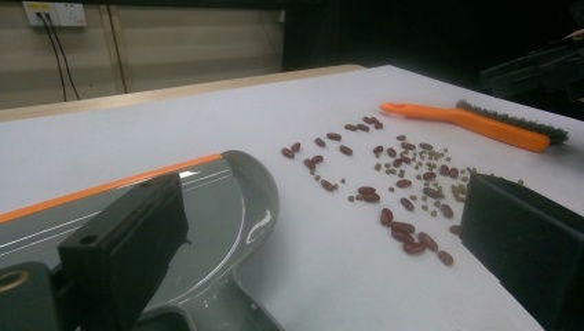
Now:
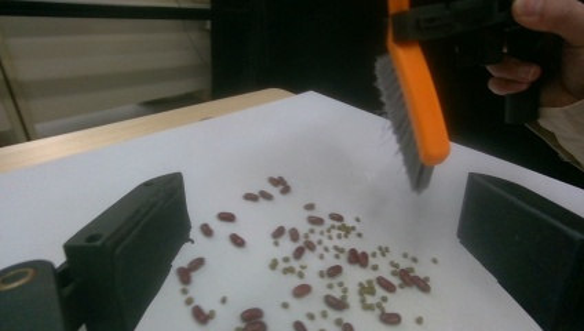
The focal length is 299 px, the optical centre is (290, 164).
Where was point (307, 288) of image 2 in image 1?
[409, 182]
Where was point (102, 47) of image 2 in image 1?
[192, 36]
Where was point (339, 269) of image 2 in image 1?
[434, 175]
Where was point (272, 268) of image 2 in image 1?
[376, 169]
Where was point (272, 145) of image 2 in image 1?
[361, 98]
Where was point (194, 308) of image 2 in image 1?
[323, 181]
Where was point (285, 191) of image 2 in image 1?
[379, 126]
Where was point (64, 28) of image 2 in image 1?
[164, 19]
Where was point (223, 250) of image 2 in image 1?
[336, 155]
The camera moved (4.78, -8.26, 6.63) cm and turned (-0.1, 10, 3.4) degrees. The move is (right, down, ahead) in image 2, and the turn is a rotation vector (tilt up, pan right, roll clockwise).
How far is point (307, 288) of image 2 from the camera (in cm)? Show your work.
In image 1: (409, 182)
Lens distortion: small
Corrected for the turn = (409, 182) rotated by (0.1, -10, -3.4) degrees = (353, 175)
Shift in y = 175 - 288 = -113 px
Pixels from centre = 175 - 164 = 11 px
Depth = (focal length * move down - pixels from centre * move ahead) / shift = (299 * (-8.26) - 11 * 6.63) / (-113) = (-2469.74 - 72.93) / (-113) = -2542.67 / (-113) = 22.5 cm
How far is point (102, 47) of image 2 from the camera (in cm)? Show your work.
In image 1: (192, 36)
Lens distortion: small
Corrected for the turn = (192, 36) rotated by (0.1, -10, -3.4) degrees = (122, 33)
Shift in x = 122 - 102 = 20 px
Pixels from centre = 122 - 290 = -168 px
Depth = (focal length * move right - pixels from centre * move ahead) / shift = (299 * 4.78 - (-168) * 6.63) / 20 = (1429.22 - (-1113.84)) / 20 = 2543.06 / 20 = 127.2 cm
